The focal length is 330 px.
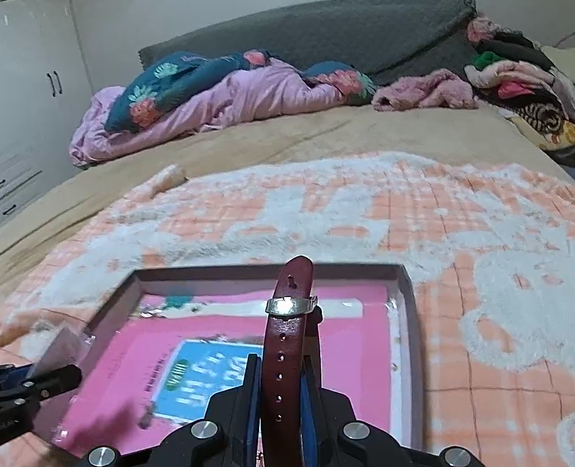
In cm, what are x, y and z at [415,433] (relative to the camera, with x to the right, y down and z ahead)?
(7.7, 11.3, 15.8)

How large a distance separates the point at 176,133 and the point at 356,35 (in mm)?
1125

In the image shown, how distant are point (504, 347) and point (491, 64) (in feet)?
4.813

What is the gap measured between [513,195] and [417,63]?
4.793 feet

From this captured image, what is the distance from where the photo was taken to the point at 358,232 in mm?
424

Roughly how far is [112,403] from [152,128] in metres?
1.384

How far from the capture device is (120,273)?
42.9 cm

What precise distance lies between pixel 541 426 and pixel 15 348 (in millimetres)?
581

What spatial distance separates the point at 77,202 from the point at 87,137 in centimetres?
70.8

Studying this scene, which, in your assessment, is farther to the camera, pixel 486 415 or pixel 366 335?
pixel 366 335

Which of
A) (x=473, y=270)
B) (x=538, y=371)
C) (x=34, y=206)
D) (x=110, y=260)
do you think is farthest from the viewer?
(x=34, y=206)

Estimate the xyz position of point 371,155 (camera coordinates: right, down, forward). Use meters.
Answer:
(0.174, -0.168, 0.671)

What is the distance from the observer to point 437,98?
1146 millimetres

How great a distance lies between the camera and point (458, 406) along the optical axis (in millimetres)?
188

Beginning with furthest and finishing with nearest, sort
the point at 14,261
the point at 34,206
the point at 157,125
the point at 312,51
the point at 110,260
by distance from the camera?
1. the point at 312,51
2. the point at 157,125
3. the point at 34,206
4. the point at 14,261
5. the point at 110,260

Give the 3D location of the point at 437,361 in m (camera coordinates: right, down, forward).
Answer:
(0.120, 0.097, 0.230)

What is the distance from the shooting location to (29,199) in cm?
187.8

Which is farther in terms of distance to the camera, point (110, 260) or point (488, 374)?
point (110, 260)

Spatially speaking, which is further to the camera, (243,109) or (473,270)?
(243,109)

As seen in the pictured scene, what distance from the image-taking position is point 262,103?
132.2 cm

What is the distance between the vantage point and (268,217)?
0.506m

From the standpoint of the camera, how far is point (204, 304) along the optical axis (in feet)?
1.117

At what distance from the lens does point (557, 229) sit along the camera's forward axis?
353 millimetres
